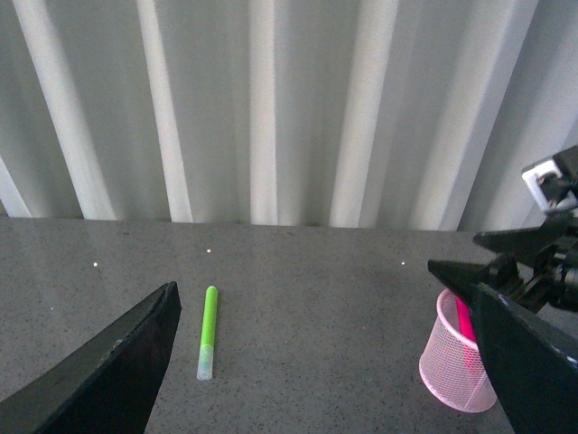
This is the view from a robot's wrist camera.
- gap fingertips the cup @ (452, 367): 0.320 m
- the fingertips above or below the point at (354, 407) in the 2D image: above
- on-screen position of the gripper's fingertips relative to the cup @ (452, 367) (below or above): above
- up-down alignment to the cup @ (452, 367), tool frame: 0.232 m down
